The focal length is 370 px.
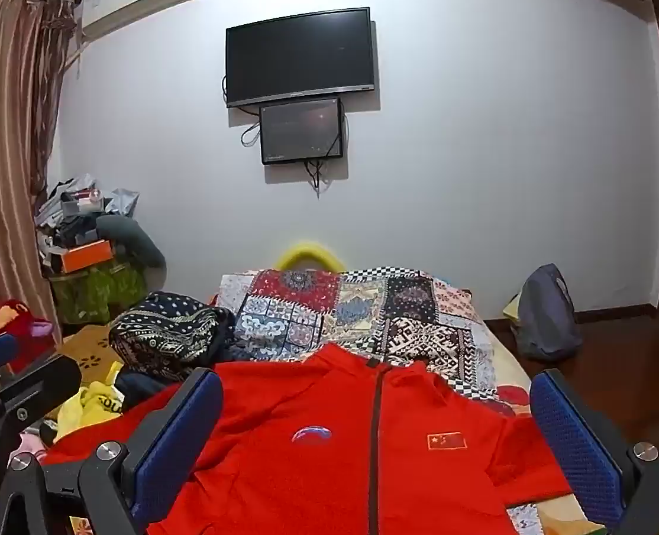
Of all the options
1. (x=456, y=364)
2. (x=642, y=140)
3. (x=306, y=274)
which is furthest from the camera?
(x=642, y=140)

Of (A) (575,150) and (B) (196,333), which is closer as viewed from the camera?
(B) (196,333)

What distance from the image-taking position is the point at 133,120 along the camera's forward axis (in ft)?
5.878

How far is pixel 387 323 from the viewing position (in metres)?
0.883

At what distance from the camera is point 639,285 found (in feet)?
5.473

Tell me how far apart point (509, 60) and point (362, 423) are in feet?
5.884

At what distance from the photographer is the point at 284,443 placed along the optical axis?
20.29 inches

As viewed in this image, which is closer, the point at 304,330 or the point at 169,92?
the point at 304,330

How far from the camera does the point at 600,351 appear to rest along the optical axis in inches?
57.48

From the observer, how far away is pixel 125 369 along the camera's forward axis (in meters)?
0.570

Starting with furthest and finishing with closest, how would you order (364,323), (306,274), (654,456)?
1. (306,274)
2. (364,323)
3. (654,456)

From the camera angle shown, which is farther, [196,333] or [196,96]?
[196,96]

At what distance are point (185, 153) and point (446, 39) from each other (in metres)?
1.481

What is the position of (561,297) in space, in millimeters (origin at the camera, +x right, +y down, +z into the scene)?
(1140, 147, 1535)

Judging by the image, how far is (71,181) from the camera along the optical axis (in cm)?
184.4

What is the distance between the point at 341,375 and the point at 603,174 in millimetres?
1855

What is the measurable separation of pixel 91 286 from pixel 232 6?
5.326ft

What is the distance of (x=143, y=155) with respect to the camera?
184.4 cm

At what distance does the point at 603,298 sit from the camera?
1732 millimetres

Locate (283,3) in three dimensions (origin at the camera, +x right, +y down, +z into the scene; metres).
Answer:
(-0.280, -1.363, 1.516)

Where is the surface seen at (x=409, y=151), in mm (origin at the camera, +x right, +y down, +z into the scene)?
(376, -567, 1668)

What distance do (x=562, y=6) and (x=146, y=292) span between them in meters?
2.920

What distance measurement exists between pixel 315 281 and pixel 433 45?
1.307 metres
